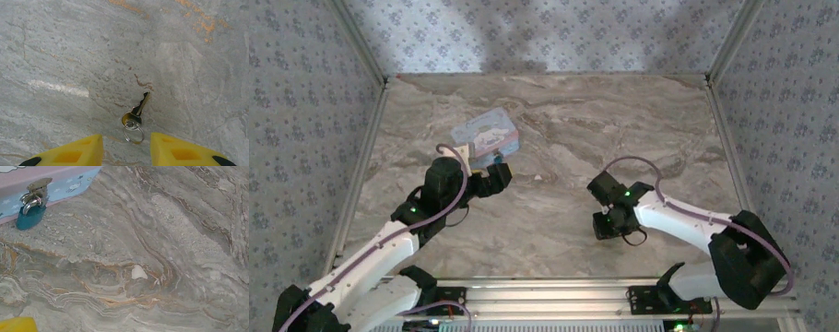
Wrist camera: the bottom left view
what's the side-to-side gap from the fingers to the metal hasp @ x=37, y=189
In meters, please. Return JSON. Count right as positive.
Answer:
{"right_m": -0.10}
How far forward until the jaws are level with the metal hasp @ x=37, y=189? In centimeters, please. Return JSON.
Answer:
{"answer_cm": 14}
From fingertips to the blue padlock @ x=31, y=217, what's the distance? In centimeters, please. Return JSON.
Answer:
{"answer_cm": 19}
